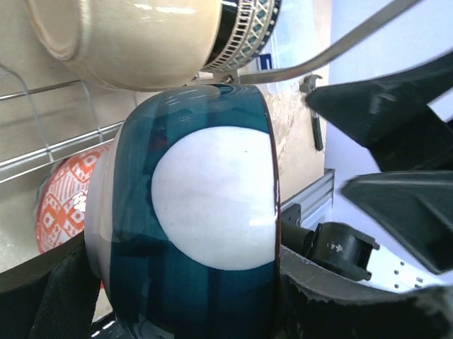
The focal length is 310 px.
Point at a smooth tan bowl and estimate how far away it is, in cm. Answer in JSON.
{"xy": [134, 44], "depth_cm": 14.3}
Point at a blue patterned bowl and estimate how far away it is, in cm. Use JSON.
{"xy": [182, 234], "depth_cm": 8.0}
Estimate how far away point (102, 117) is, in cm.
27.0
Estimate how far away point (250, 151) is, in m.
0.084
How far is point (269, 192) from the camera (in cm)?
8.1
